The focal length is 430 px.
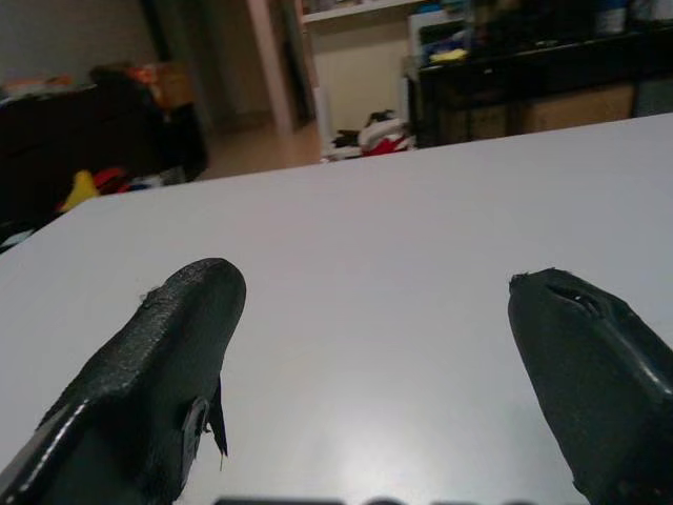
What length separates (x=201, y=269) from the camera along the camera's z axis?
0.088 m

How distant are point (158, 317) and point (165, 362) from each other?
0.39 inches

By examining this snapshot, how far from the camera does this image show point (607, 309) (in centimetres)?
7.3

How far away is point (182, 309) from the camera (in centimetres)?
7.3

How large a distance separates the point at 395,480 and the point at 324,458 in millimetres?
39

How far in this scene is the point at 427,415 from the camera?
23.5 centimetres

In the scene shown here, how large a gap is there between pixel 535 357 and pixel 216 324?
6.5 centimetres

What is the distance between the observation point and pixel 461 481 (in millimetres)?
202

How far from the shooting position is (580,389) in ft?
0.239

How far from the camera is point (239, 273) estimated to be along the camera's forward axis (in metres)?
0.102

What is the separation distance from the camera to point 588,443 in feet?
0.233

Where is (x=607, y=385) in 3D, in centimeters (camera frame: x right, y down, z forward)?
(4.2, 2.1, 6.7)

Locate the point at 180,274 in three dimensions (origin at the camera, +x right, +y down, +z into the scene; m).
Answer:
(-0.032, 0.004, 0.086)

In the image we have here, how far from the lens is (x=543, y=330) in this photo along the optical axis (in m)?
0.084

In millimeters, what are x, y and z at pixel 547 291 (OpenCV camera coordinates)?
(41, 8, 83)

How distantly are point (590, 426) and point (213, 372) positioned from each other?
0.067 m
